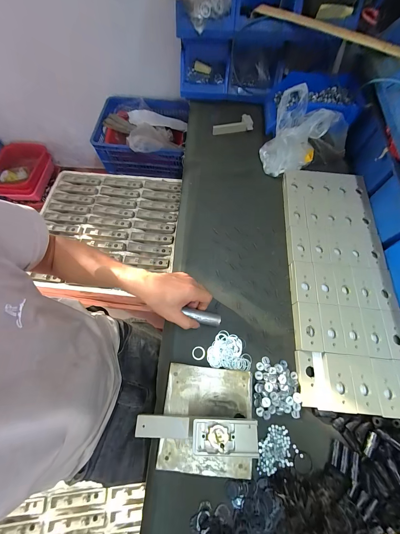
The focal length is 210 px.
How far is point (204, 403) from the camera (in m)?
0.346
